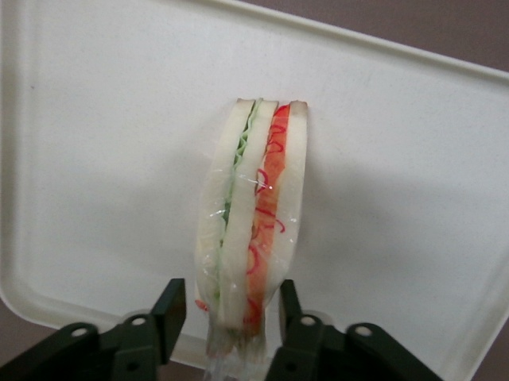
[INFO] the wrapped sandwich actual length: 145 mm.
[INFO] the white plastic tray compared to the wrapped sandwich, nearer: The wrapped sandwich.
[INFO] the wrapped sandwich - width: 49 mm.
